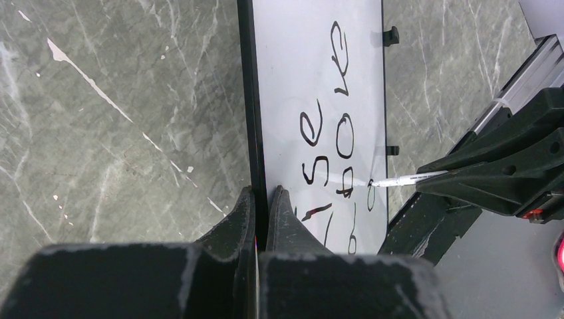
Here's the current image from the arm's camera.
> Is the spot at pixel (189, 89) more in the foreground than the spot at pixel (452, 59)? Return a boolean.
True
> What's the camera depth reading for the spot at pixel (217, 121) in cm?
Approximately 32.5 cm.
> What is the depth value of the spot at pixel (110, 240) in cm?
Approximately 29.6 cm.
